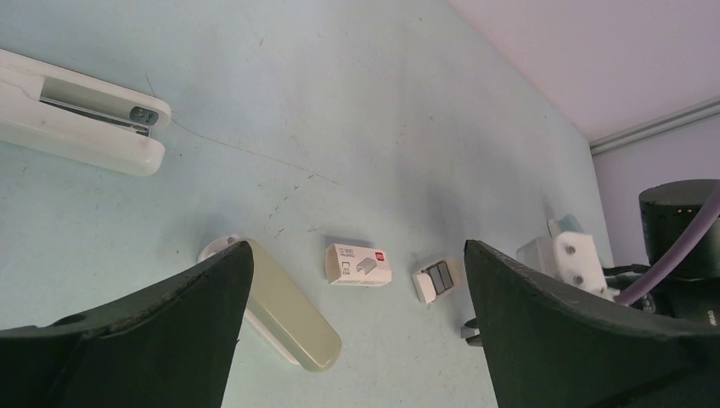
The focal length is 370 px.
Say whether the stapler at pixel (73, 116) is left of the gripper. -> yes
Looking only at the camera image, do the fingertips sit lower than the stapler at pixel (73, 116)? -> yes
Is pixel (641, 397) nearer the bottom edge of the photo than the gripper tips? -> yes
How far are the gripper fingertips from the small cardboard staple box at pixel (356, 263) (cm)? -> 15 cm
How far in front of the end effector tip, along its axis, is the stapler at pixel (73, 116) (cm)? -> 8 cm
